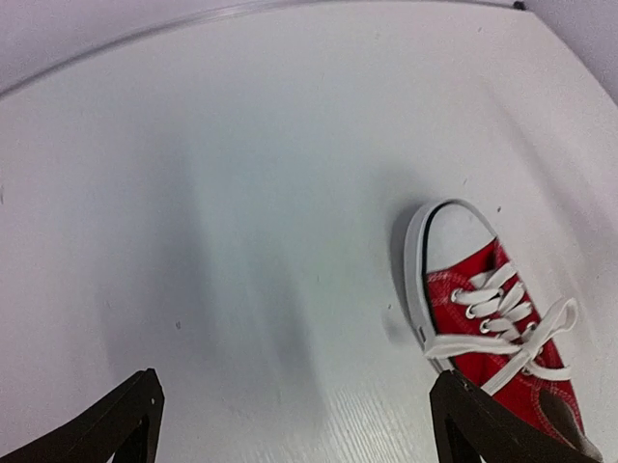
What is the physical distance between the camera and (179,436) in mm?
191

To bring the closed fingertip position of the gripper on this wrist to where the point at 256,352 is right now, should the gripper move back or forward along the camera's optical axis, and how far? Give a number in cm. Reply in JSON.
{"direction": "forward", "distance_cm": 12.6}

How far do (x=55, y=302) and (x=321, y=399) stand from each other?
0.759ft

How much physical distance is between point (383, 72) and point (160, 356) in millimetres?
361

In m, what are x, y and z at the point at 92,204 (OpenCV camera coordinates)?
(-0.191, -0.019, 0.260)

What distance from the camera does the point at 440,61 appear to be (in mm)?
363

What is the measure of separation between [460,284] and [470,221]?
1.87 inches

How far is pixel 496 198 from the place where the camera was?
0.927ft

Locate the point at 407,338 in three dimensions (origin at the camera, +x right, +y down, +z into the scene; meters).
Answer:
(0.081, 0.084, 0.228)

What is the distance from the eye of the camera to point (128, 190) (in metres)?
0.267

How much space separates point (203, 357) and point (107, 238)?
0.428 ft

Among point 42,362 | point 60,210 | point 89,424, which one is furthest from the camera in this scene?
point 60,210

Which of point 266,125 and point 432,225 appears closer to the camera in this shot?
point 432,225

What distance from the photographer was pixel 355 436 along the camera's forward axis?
0.198 metres

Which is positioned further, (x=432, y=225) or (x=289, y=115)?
(x=289, y=115)

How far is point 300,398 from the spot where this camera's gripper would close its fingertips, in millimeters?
134

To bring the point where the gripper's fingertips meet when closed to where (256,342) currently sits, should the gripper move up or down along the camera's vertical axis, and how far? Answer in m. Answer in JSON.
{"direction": "down", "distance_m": 0.032}

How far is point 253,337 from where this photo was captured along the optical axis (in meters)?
0.224

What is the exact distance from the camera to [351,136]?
0.300 m

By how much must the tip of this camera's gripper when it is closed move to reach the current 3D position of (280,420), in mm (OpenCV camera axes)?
(-14, 84, 108)

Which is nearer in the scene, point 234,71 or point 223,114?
point 223,114

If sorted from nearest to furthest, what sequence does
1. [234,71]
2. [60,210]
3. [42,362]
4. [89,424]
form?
[89,424] → [42,362] → [60,210] → [234,71]

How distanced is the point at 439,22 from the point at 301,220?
1.314ft

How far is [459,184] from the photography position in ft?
0.936

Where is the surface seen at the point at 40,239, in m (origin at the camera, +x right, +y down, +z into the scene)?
(-0.246, 0.013, 0.244)

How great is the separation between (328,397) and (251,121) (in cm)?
25.0

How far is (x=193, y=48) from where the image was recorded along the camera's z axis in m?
0.351
